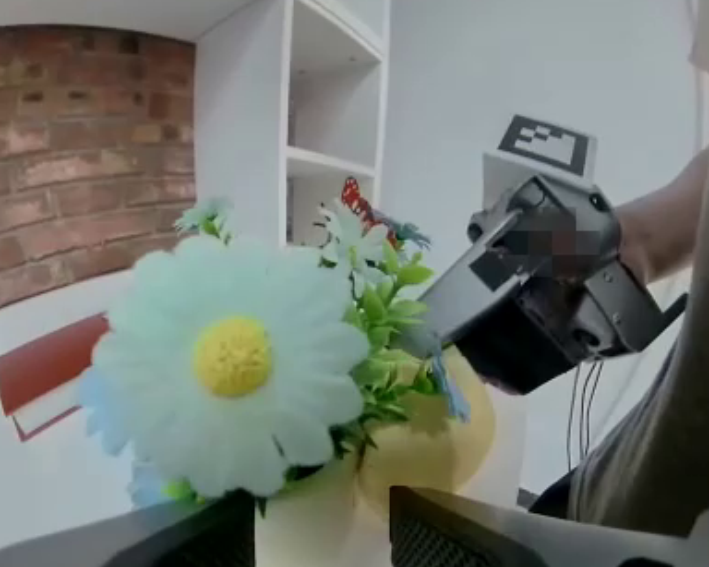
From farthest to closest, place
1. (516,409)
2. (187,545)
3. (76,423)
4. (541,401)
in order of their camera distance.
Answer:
(541,401), (516,409), (76,423), (187,545)

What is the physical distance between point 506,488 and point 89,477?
336 millimetres

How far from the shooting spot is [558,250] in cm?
14.4

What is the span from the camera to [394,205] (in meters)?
0.982

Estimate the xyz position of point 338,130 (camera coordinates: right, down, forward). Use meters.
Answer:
(-0.030, -0.346, 0.619)

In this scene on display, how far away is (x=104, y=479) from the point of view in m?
0.127

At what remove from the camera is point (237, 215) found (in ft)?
1.461

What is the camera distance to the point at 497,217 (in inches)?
6.92

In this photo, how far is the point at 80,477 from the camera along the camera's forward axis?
0.121m

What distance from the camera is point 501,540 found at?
45mm

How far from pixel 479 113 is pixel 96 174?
961 mm

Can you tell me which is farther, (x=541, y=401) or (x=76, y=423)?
(x=541, y=401)

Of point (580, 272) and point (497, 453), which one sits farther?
point (497, 453)

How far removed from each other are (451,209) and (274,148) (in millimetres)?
662

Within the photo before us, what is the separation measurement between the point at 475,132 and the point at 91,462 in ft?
3.514

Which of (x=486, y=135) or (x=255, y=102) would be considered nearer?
(x=255, y=102)

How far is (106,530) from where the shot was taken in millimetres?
32

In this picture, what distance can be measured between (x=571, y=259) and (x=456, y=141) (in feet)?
2.759

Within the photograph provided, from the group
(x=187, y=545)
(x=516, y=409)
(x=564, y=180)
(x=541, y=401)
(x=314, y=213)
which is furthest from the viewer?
(x=541, y=401)

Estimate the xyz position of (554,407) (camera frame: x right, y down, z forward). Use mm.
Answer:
(702, 383, 796)

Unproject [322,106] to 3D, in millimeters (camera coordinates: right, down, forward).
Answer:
(-66, -415, 626)

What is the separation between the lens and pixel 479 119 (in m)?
0.799

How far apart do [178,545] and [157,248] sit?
24.50 inches
